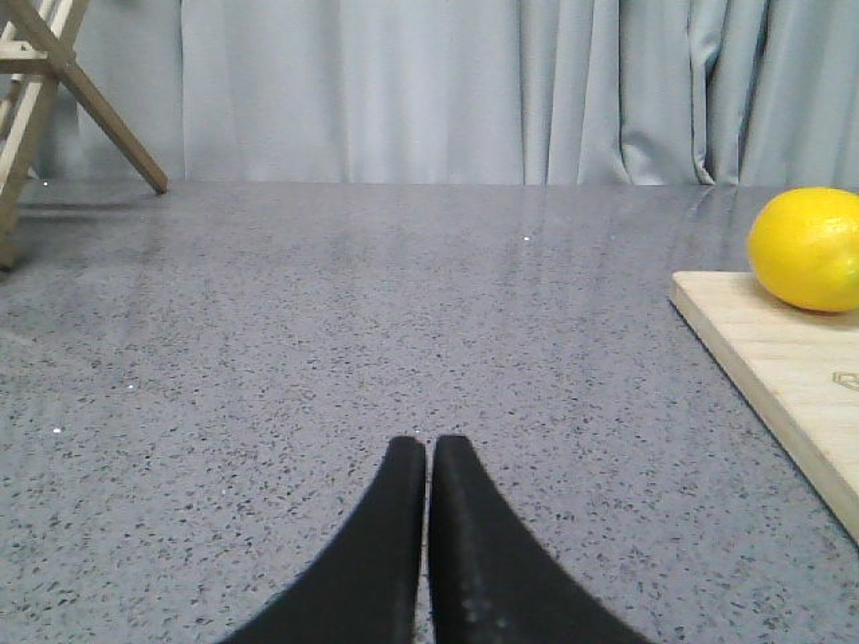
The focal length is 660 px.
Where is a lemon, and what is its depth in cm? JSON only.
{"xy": [808, 250], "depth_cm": 34.2}
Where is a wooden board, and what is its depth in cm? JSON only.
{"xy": [785, 369], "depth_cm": 30.3}
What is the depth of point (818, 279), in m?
0.340
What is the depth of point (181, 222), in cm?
59.7
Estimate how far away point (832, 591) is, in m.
0.209
